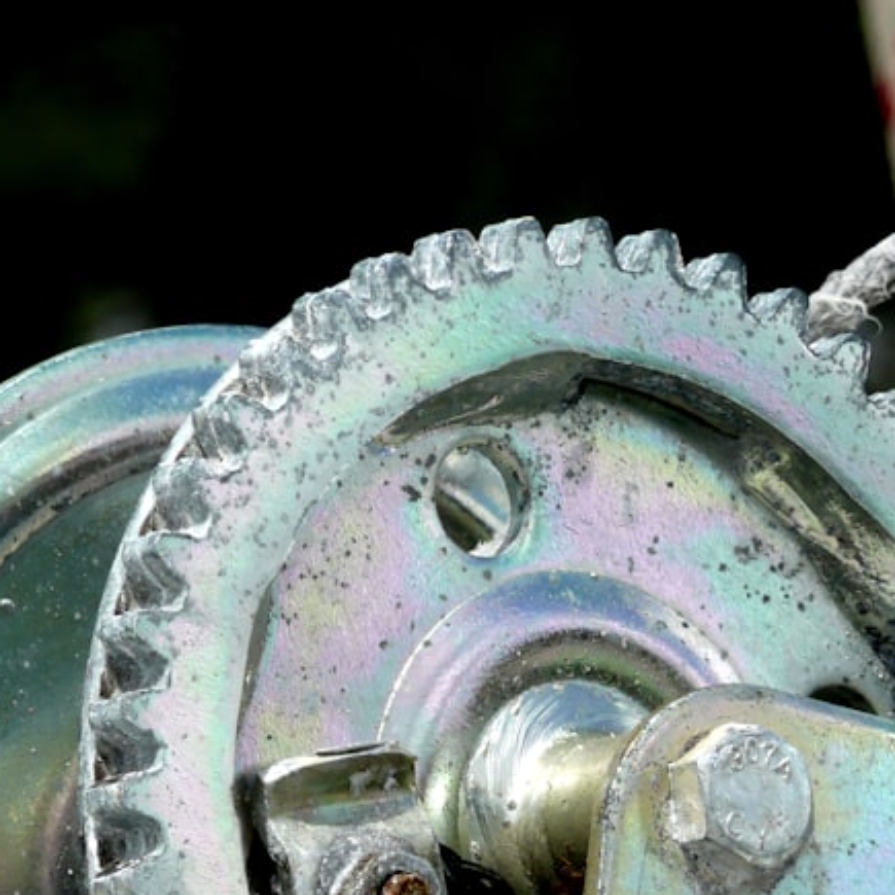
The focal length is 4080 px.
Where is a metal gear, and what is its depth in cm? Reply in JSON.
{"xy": [461, 599], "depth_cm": 46.1}
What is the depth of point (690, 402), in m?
0.464
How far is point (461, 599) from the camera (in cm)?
46.1
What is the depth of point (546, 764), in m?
0.448
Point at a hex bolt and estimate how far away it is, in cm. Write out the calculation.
Position in the image: (739, 803)
Edge pixels: (721, 725), (760, 881)
Span in the image = √((760 - 721)² + (881 - 725)²) = 161 px
Real span ≈ 1.6 cm
Depth = focal length · real span / span in the image = 4080 · 1.6 / 161 = 40.5 cm
